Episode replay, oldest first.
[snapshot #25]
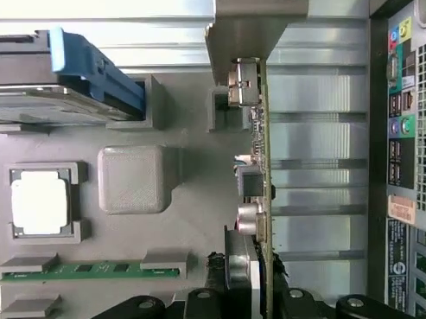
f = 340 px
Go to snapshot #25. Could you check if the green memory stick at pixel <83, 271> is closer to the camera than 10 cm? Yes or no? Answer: no
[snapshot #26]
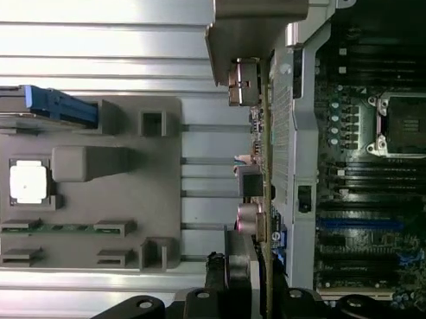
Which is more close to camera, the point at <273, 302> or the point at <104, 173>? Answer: Comparing how far the point at <273, 302> and the point at <104, 173> are from the camera, the nearer is the point at <273, 302>.
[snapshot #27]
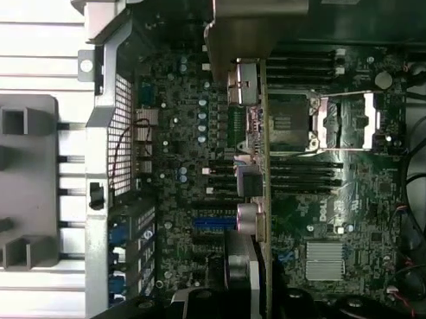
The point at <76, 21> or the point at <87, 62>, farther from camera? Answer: Of the point at <76, 21> and the point at <87, 62>, the one sitting further away is the point at <76, 21>.
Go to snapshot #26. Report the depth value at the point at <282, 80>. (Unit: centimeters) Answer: From the lens, the point at <282, 80> is about 25.8 cm away.
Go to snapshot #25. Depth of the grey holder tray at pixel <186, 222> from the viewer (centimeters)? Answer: From the lens, the grey holder tray at pixel <186, 222> is about 28.5 cm away.
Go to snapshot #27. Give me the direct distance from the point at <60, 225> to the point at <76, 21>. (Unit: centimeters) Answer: The actual distance between the point at <60, 225> and the point at <76, 21> is close to 24.6 cm.
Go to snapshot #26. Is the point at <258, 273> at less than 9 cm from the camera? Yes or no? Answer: no
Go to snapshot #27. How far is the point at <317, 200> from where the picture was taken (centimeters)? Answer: The camera sees the point at <317, 200> at a depth of 38.7 cm.
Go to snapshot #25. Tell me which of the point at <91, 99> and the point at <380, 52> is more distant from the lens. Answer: Between the point at <91, 99> and the point at <380, 52>, the object deeper in the scene is the point at <380, 52>.
